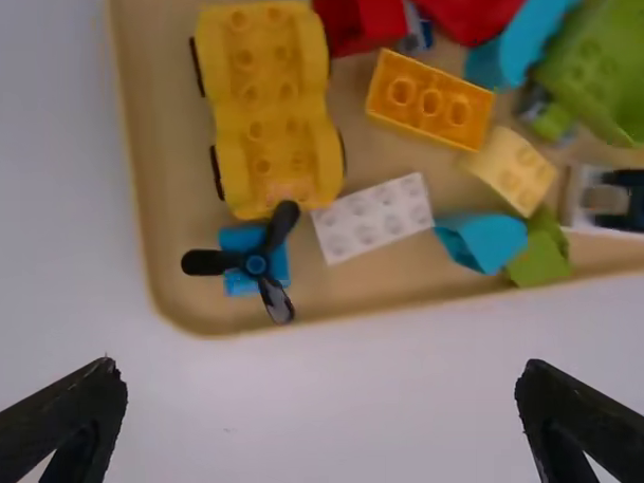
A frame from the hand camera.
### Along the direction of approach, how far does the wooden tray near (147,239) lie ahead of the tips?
About 11 centimeters

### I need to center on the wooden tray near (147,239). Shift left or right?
Left

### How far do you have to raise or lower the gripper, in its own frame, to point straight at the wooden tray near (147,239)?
2 centimeters down

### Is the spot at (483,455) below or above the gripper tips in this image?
Below

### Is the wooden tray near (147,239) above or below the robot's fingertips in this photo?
Above

